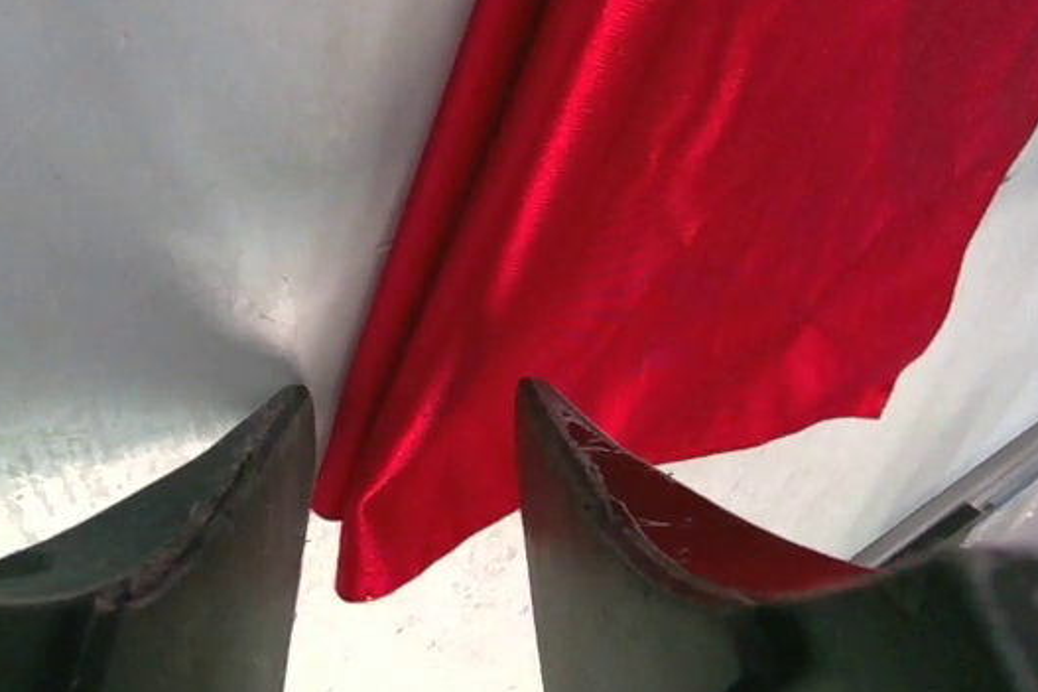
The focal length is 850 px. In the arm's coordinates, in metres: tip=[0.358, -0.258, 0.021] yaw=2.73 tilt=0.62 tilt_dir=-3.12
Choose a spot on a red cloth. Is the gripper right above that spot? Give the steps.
Red cloth: pixel (753, 87)
Spot straight below the gripper: (387, 378)
Error right in the picture ≈ 0.088 m
Error up in the picture ≈ 0.035 m
Picture right, in the arm's axes = (cos(yaw), sin(yaw)) = (cos(2.73), sin(2.73)) = (-0.916, 0.400)
Picture up, in the arm's axes = (-sin(yaw), cos(yaw)) = (-0.400, -0.916)
Move = error right · picture right + error up · picture up = 0.088 · (-0.916, 0.400) + 0.035 · (-0.400, -0.916) = (-0.095, 0.003) m
New position = tip + move = (0.358, -0.258) + (-0.095, 0.003) = (0.263, -0.255) m
Distance to move = √((-0.095)² + 0.003²) = 0.095 m
Lined up (within 0.02 m)? 0.095 ≥ 0.02, so no
